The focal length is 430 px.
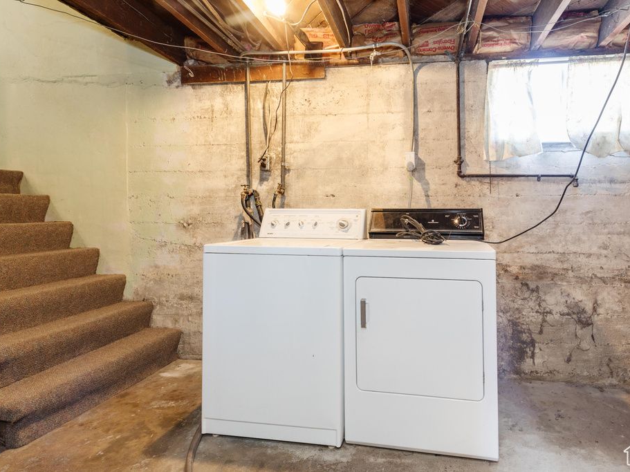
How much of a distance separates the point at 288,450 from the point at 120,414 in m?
0.95

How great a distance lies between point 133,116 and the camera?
10.3 ft

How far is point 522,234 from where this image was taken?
2783 millimetres

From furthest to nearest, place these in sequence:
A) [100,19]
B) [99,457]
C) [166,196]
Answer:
[166,196] → [100,19] → [99,457]

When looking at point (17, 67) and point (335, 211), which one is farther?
point (17, 67)

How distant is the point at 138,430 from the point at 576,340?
8.53ft

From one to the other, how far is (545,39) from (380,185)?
1.33 m

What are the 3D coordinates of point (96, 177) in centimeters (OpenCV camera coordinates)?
(-167, -44, 320)

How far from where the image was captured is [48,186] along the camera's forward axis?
10.7 feet

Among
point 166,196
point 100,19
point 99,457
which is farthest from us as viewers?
point 166,196

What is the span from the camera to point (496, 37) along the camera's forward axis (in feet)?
9.04

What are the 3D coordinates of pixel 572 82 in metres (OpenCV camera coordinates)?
(1.59, -0.95, 2.69)

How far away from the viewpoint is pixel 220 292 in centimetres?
202

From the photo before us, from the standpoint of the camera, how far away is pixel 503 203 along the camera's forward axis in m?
2.79

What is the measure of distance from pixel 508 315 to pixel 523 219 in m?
0.62

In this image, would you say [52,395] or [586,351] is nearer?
[52,395]

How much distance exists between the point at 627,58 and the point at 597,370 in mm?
1915

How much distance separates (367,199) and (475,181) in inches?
27.5

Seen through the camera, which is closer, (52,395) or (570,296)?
(52,395)

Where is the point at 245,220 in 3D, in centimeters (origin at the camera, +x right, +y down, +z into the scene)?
(-49, -11, 302)

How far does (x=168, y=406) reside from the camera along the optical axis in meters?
2.32

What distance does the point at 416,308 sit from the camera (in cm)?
185

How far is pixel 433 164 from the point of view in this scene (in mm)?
2854
